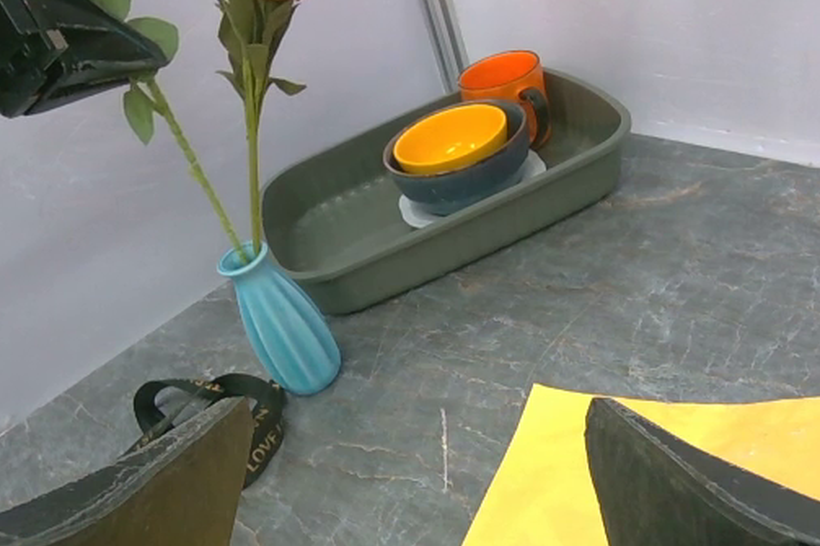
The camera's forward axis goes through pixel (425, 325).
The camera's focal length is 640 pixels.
Prompt: Give the cup's coordinates in the camera frame, in inches, with axes x forward, y right, z down.
Response: (26.2, 3.3, -10.3)

Prompt: Using a camera-centered coordinate system with x forward, y right, z down, where is the vase, in inches?
Response: (18.5, -3.9, 0.5)

